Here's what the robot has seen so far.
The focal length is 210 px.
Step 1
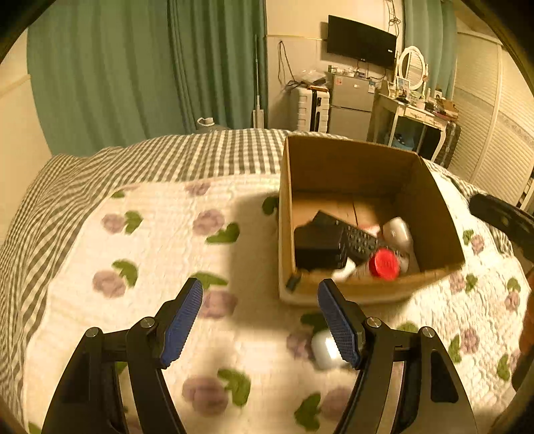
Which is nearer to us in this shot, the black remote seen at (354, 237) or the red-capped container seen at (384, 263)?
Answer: the red-capped container
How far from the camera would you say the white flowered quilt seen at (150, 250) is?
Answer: 10.2 inches
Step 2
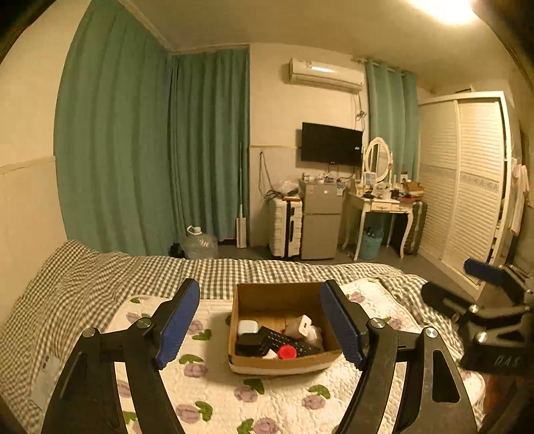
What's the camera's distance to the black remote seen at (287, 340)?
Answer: 15.9 inches
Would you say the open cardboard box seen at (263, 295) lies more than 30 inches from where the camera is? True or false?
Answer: false
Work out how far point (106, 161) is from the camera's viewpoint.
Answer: 41.0 inches
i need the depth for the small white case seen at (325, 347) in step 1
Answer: 7.4 inches
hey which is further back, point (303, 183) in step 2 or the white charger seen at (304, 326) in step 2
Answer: point (303, 183) in step 2
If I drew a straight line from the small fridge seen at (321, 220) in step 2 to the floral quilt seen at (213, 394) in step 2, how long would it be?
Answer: 73.7 inches
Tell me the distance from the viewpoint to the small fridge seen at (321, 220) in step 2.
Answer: 78.2 inches
